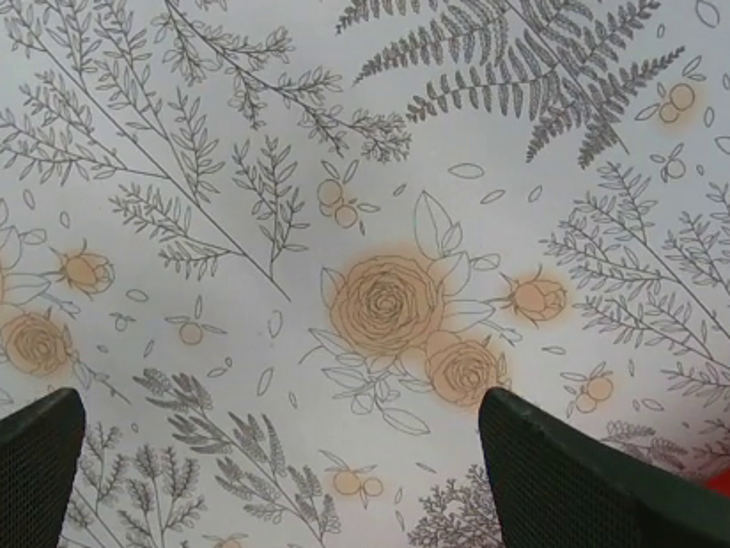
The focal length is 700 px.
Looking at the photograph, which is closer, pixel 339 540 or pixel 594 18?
pixel 594 18

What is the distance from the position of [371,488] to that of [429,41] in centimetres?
17.4

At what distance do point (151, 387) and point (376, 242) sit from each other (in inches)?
4.23

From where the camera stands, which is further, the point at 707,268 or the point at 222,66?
the point at 707,268

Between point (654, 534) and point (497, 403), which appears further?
point (497, 403)

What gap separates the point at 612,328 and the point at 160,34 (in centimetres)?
19.8

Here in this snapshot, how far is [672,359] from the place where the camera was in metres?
0.277

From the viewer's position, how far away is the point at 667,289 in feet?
0.888

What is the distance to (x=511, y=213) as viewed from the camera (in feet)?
0.859

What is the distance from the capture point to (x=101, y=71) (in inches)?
9.61

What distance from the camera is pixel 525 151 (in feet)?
0.843

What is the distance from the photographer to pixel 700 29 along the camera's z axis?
0.250 m

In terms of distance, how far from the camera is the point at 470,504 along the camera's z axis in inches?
11.40

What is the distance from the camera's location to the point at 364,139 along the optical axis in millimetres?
254

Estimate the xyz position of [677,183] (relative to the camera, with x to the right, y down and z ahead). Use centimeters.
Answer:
(11.0, -3.2, 26.2)

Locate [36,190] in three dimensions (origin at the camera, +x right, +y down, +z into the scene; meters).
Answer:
(-0.124, -0.032, 0.253)

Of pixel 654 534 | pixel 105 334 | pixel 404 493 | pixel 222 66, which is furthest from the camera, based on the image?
pixel 404 493

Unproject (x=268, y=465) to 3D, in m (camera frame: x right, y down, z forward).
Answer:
(-0.040, 0.079, 0.283)

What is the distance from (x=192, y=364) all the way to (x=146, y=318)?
2.6 cm

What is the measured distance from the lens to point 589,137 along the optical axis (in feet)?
0.842

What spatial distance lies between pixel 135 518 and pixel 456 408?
0.474 ft

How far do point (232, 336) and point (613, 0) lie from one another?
17.8 centimetres

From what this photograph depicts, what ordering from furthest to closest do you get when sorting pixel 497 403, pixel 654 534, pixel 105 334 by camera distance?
pixel 105 334 > pixel 497 403 > pixel 654 534
